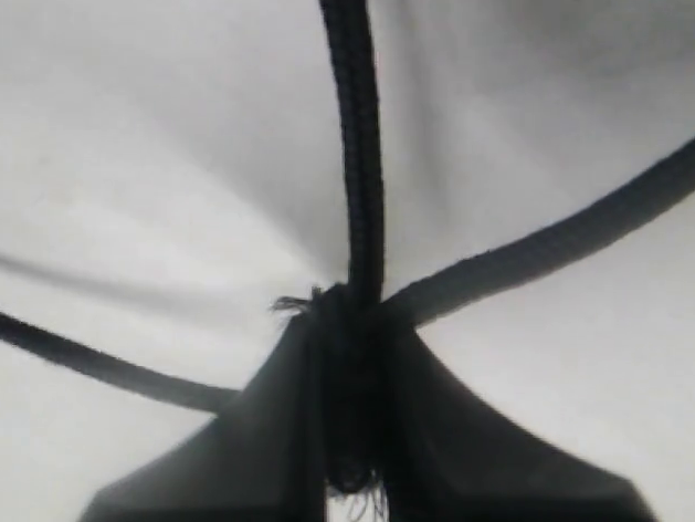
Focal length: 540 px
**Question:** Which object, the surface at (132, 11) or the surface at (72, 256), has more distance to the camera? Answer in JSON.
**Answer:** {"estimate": "surface at (72, 256)"}

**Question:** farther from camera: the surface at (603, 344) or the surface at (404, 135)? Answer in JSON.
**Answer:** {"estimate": "surface at (603, 344)"}

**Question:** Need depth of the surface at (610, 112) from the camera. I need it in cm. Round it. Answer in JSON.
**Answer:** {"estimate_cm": 10}

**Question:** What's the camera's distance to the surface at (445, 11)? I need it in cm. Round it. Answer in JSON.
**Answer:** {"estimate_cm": 9}

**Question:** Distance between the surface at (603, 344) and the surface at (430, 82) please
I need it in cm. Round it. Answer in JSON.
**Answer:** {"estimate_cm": 10}

